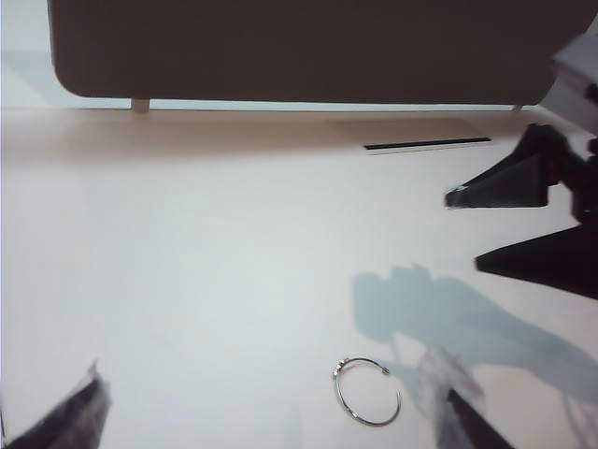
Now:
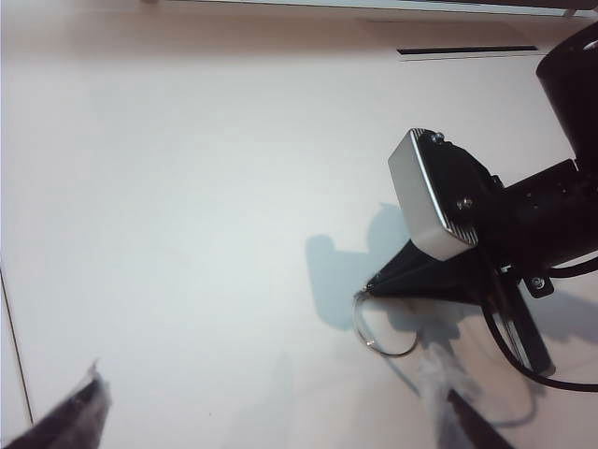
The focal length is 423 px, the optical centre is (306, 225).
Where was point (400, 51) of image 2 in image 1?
[366, 147]
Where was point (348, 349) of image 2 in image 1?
[332, 423]
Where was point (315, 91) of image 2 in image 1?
[291, 182]
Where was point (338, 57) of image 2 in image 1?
[312, 153]
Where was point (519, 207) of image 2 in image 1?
moved
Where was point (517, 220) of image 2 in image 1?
moved
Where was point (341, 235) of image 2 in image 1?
[320, 311]
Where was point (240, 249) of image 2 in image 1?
[224, 328]
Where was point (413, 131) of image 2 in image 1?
moved
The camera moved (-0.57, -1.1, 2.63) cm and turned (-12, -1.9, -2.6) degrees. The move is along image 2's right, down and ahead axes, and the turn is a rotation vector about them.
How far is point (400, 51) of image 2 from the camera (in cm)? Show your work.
In image 1: (366, 147)
Lens distortion: small
Corrected for the turn = (366, 147) rotated by (12, 1.9, 2.6) degrees = (391, 53)
Parallax in x = 391 − 400 = -9 px, too small to triangulate
Depth by eye ≈ 62.2 cm
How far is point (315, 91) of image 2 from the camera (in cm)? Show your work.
In image 1: (291, 182)
Lens distortion: small
Corrected for the turn = (291, 182) rotated by (12, 1.9, 2.6) degrees = (309, 89)
Parallax in x = 309 − 315 = -6 px, too small to triangulate
Depth by eye ≈ 48.9 cm
